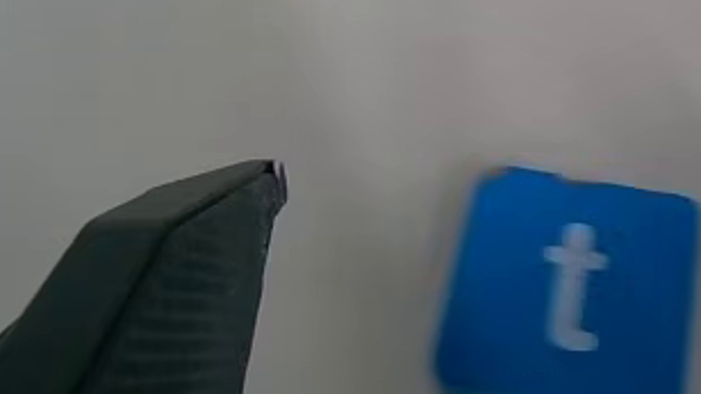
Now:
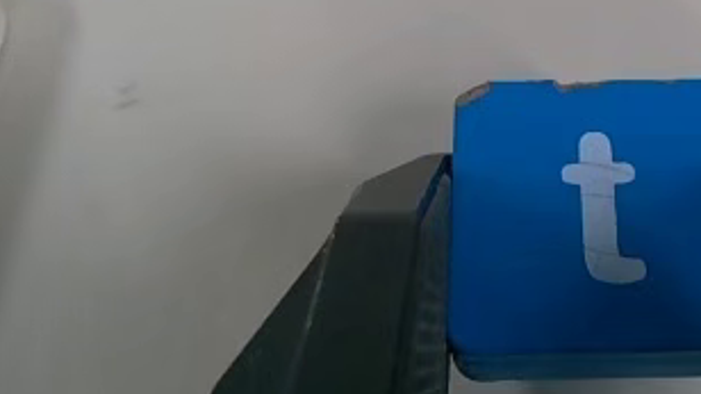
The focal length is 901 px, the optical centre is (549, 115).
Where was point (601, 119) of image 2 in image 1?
moved
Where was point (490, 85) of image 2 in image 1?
moved
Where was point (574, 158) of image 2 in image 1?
moved
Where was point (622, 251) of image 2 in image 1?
moved
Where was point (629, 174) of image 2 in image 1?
moved
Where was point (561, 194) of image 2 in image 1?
moved
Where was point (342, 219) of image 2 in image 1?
on the gripper
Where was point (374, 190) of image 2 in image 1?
on the gripper
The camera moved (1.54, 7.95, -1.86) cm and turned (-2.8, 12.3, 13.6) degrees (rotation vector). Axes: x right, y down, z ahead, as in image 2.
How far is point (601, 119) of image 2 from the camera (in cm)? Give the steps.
Same point in image 1: it moved, so can't triangulate
Estimated depth ≈ 10.1 cm
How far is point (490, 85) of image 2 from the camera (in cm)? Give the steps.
Same point in image 1: it moved, so can't triangulate
Estimated depth ≈ 10.3 cm
